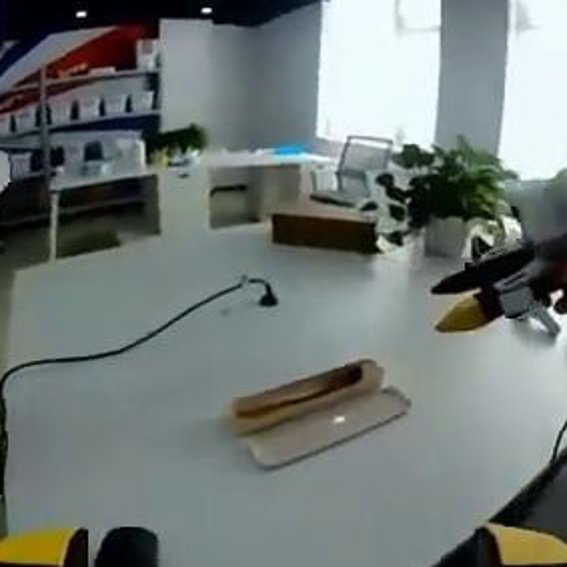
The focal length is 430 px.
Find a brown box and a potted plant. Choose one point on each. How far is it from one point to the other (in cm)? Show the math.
Brown box: pixel (305, 223), depth ≈ 118.4 cm
Potted plant: pixel (453, 189), depth ≈ 108.9 cm
Difference in the image plane ≈ 42.8 cm
Depth difference = 118.4 - 108.9 = 9.5 cm
Total distance = √(difference in the image plane² + depth difference²) = √(42.8² + 9.5²) = 43.8 cm
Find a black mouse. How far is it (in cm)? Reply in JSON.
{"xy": [127, 559], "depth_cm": 33.6}
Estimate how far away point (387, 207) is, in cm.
116.0
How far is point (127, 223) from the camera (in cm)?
417.7
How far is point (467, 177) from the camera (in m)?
1.067
